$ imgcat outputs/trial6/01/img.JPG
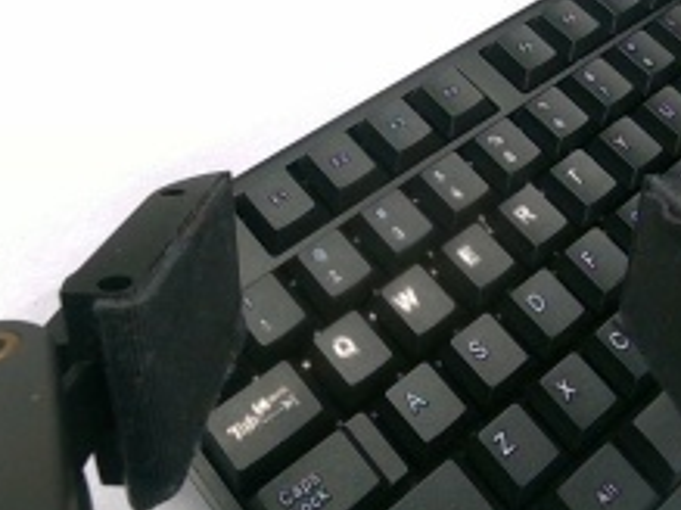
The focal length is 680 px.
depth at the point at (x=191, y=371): 3.6 inches
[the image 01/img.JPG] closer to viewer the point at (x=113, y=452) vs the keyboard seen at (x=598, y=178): The point at (x=113, y=452)
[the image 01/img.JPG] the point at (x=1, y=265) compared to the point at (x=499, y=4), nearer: The point at (x=1, y=265)
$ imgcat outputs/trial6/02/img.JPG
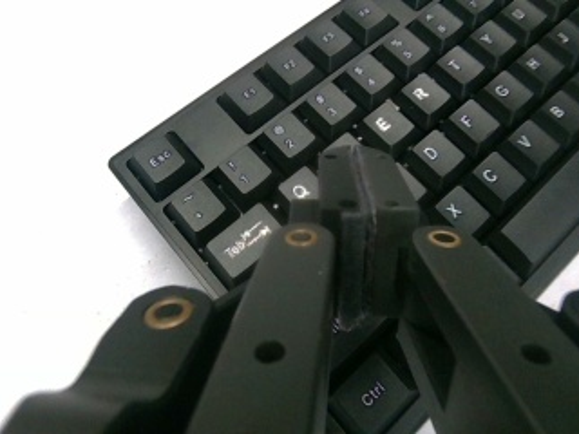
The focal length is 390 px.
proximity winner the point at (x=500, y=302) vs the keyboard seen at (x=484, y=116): The point at (x=500, y=302)
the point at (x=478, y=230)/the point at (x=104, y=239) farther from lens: The point at (x=104, y=239)
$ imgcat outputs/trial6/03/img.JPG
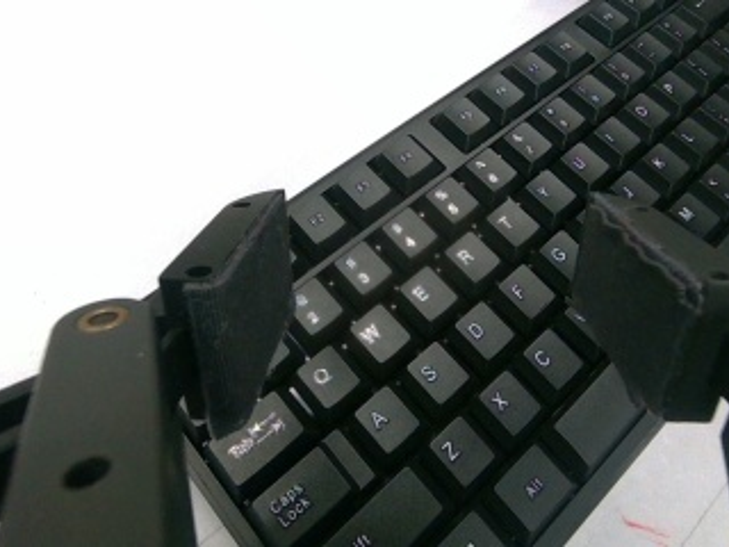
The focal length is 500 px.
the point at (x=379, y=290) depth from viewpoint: 5.8 inches
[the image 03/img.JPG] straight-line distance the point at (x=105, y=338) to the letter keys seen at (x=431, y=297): 3.6 inches
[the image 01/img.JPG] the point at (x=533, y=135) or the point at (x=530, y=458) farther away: The point at (x=533, y=135)
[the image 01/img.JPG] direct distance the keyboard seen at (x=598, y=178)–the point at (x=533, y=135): 0.9 inches
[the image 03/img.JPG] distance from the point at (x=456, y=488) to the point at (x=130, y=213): 5.6 inches
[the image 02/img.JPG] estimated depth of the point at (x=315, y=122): 5.3 inches
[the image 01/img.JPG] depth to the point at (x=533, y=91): 7.3 inches
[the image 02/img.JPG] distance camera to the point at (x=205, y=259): 4.9 inches
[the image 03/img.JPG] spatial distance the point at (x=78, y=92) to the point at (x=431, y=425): 7.5 inches
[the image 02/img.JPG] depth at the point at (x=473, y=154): 5.1 inches
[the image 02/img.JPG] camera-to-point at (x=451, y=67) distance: 5.4 inches
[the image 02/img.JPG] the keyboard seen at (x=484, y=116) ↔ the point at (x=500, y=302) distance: 3.6 inches
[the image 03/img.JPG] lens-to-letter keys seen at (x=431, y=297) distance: 5.7 inches
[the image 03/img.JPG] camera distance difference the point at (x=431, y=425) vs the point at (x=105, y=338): 2.4 inches
